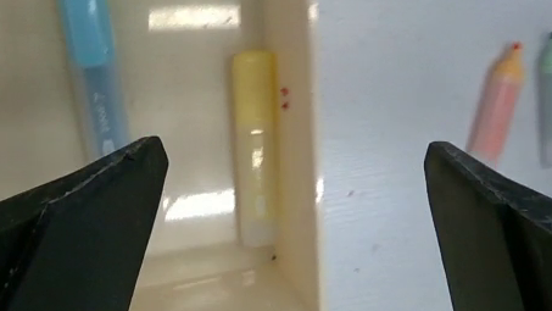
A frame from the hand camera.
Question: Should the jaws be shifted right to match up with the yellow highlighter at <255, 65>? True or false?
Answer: False.

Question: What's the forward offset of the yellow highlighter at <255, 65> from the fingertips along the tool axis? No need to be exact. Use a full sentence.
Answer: Along the gripper's pointing direction, the yellow highlighter at <255, 65> lies ahead of the fingertips by 11 cm.

